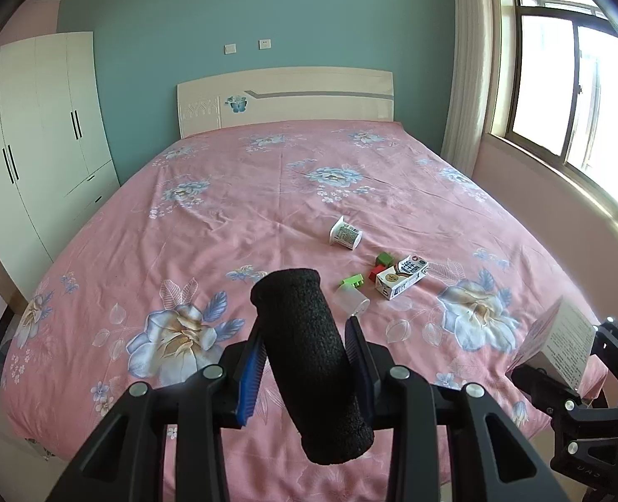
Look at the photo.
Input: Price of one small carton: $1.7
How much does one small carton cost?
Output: One small carton costs $1.7.
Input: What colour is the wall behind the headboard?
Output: Teal green
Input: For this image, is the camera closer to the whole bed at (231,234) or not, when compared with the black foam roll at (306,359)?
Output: no
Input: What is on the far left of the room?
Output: A white wardrobe
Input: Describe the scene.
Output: A bedroom is seen from above the foot of a large bed with a pink floral cover. Black gripper jaws hold a dark, fuzzy cylinder in the foreground, and a few small blocks, a small carton and a white tub lie on the bed. There is a white wardrobe on the left and a bright window on the right.
